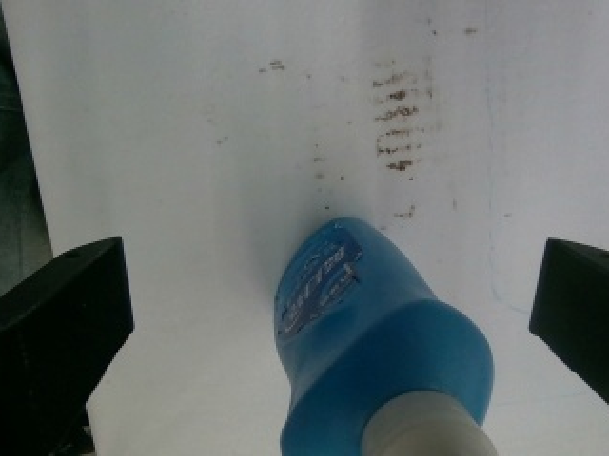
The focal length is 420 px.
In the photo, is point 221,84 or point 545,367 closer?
point 221,84

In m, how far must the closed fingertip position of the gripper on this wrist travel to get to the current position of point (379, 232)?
0.156

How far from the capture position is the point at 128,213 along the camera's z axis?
0.899ft

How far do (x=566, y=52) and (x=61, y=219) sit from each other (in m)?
0.352

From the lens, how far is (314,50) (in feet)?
0.863

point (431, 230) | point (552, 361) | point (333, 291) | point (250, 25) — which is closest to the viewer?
point (333, 291)

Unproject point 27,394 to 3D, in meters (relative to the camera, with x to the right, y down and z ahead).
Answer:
(-0.043, 0.026, 0.062)

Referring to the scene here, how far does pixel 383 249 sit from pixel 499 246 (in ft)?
0.408

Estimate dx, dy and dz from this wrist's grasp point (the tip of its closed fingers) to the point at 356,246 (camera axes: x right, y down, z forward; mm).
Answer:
(23, 3, 109)

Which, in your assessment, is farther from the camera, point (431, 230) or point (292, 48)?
point (431, 230)

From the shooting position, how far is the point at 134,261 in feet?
0.919

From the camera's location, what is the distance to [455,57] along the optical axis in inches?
10.63

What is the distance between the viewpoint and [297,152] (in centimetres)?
27.4

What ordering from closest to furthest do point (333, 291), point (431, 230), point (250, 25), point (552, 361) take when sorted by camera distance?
point (333, 291) < point (250, 25) < point (431, 230) < point (552, 361)

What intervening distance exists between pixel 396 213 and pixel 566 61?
148mm

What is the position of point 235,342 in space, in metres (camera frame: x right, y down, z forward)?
(-0.050, 0.083, 0.296)

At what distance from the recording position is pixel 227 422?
12.10 inches

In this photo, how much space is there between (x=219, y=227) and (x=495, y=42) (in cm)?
21.7

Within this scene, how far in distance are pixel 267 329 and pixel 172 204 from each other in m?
0.111

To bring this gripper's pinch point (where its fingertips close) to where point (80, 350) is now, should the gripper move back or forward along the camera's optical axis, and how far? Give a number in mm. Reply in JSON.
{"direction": "back", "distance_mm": 36}

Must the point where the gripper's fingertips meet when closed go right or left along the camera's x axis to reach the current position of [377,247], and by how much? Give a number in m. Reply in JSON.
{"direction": "right", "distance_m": 0.033}

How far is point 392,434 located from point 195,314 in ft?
0.672

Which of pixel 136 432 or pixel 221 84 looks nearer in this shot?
pixel 221 84

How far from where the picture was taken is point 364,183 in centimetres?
28.1

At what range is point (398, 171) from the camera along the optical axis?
0.923 feet

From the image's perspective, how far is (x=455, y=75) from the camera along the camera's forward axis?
27.2 cm

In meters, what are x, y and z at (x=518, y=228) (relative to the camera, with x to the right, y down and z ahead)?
(0.150, 0.001, 0.295)
